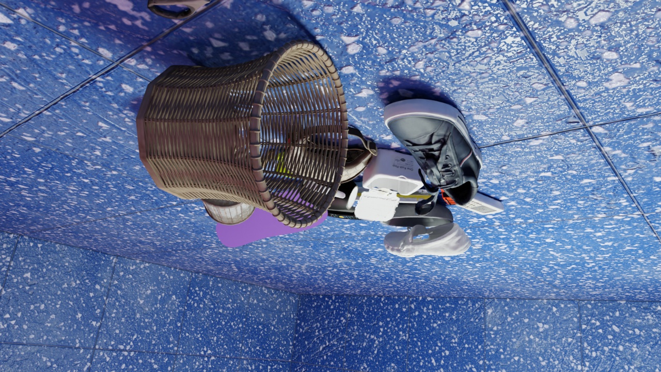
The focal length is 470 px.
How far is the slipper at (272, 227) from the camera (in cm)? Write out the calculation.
Edges: (218, 237), (326, 209)
Physical span across the view ≈ 27.2 cm
Span in pixels = √((326 − 218)² + (237 − 209)²) = 112 px
Distance from the camera = focal length × physical span ÷ span in pixels = 470 × 27.2 ÷ 112 = 114.1 cm
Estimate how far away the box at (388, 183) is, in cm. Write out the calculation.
Edges: (396, 151), (379, 221)
Physical span across the view ≈ 14.4 cm
Span in pixels = √((396 − 379)² + (221 − 151)²) = 72 px
Distance from the camera = focal length × physical span ÷ span in pixels = 470 × 14.4 ÷ 72 = 94.0 cm
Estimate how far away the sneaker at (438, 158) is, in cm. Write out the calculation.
Edges: (391, 102), (467, 203)
Physical span across the view ≈ 20.4 cm
Span in pixels = √((467 − 391)² + (203 − 102)²) = 126 px
Distance from the camera = focal length × physical span ÷ span in pixels = 470 × 20.4 ÷ 126 = 76.1 cm
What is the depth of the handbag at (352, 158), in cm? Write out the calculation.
Edges: (301, 139), (362, 171)
Physical span across the view ≈ 12.3 cm
Span in pixels = √((362 − 301)² + (171 − 139)²) = 69 px
Distance from the camera = focal length × physical span ÷ span in pixels = 470 × 12.3 ÷ 69 = 83.8 cm
